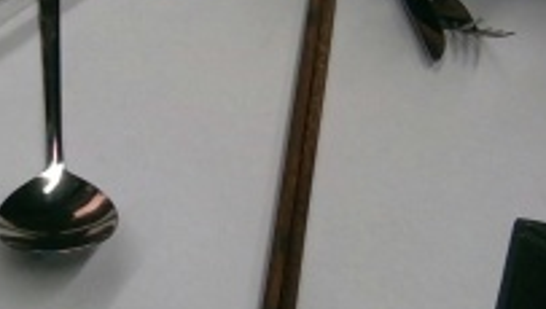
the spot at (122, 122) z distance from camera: 218mm.
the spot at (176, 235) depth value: 187mm.
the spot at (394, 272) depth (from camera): 200mm.
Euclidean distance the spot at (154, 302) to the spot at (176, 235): 27mm.
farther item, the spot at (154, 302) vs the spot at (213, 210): The spot at (213, 210).
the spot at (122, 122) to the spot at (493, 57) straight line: 195mm.
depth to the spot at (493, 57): 319mm.
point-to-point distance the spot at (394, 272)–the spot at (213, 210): 62mm.
